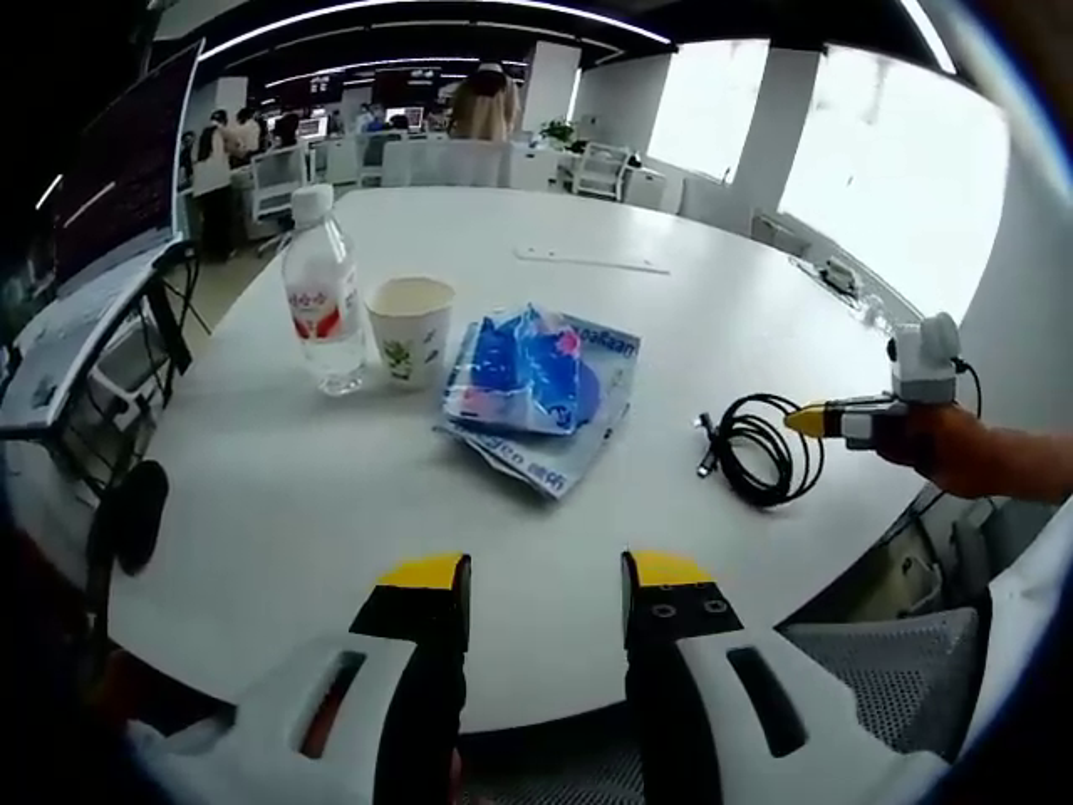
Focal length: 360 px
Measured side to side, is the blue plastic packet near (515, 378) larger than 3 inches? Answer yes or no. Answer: Yes
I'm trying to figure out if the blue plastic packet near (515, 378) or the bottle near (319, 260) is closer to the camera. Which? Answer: That would be the bottle.
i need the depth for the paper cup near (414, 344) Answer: It's about 25.7 centimetres away.
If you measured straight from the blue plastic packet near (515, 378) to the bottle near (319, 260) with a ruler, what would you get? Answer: Close to 17.1 centimetres.
